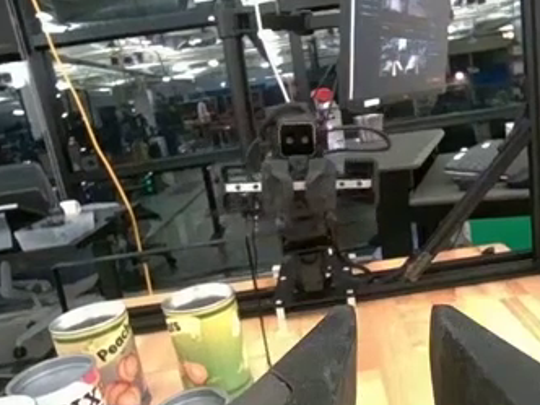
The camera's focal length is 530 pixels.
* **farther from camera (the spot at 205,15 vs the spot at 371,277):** The spot at 205,15
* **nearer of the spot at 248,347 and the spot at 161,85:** The spot at 248,347
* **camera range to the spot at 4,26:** 3.2 m
